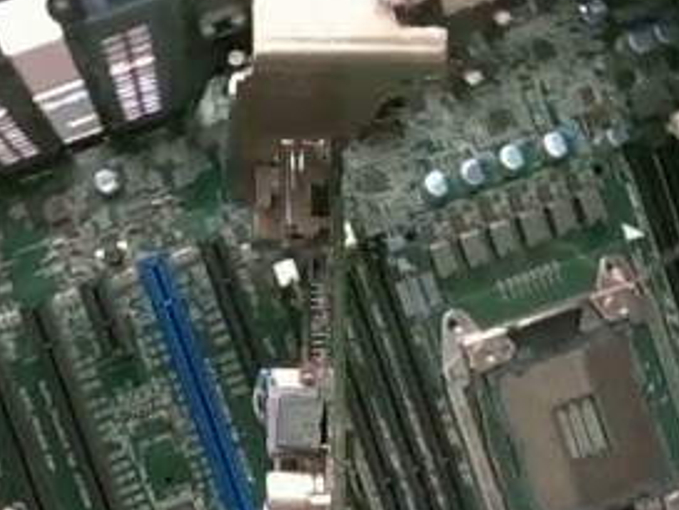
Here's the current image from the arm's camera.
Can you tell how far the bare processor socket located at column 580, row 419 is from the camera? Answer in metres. 0.334 metres from the camera.
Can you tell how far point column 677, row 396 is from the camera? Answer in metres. 0.339 metres from the camera.
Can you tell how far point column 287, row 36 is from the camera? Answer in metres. 0.123 metres from the camera.
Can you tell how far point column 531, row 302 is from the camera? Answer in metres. 0.336 metres from the camera.
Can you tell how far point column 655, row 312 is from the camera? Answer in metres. 0.341 metres from the camera.
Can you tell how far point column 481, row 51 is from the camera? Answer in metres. 0.342 metres from the camera.
